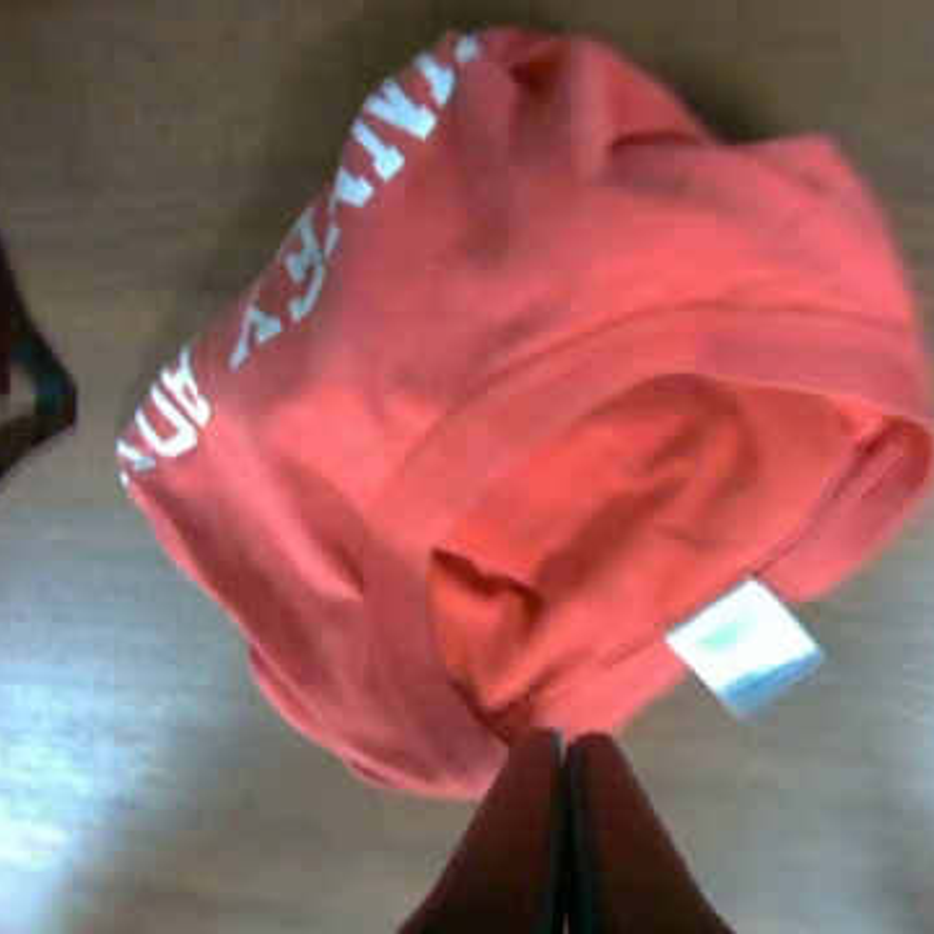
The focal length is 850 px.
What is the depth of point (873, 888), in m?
0.318
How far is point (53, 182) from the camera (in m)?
0.319
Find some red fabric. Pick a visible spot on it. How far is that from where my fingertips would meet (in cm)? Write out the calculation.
Where the fingertips would meet: at (561, 774), depth ≈ 9.5 cm
Red fabric: at (546, 411), depth ≈ 24.0 cm
Forward = object depth − fingertip depth = 24.0 − 9.5 = 14.5 cm
Right of the fingertips ≈ -0.5 cm
Down from the fingertips ≈ -5.0 cm
Distance = √(forward² + right² + down²) = √(14.5² + (-0.5)² + (-5.0)²) = 15.3 cm
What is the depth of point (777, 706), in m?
0.313
